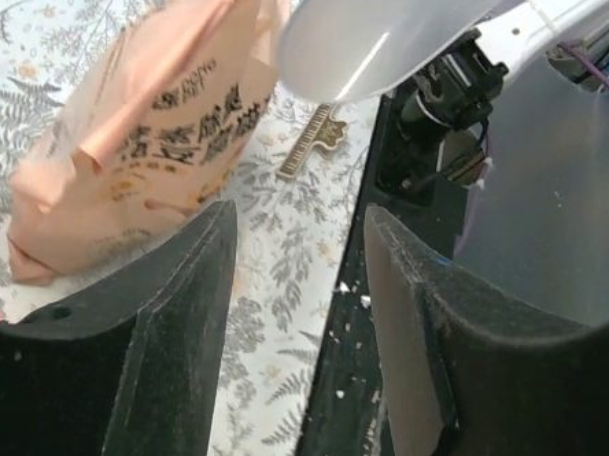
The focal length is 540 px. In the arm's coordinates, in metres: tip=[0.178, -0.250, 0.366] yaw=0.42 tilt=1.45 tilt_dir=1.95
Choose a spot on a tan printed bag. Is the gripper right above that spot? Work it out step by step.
Tan printed bag: pixel (148, 137)
Spot straight below the gripper: (155, 396)
Error right in the picture ≈ -0.044 m
Error up in the picture ≈ 0.116 m
Picture right, in the arm's axes = (cos(yaw), sin(yaw)) = (cos(0.42), sin(0.42)) = (0.913, 0.408)
Picture up, in the arm's axes = (-sin(yaw), cos(yaw)) = (-0.408, 0.913)
Move = error right × picture right + error up × picture up = -0.044 × (0.913, 0.408) + 0.116 × (-0.408, 0.913) = (-0.087, 0.088) m
Goal = tip + move = (0.178, -0.250) + (-0.087, 0.088) = (0.091, -0.162) m
Length of the move = √((-0.087)² + 0.088²) = 0.124 m
Lined up (within 0.02 m)? 0.124 ≥ 0.02, so no
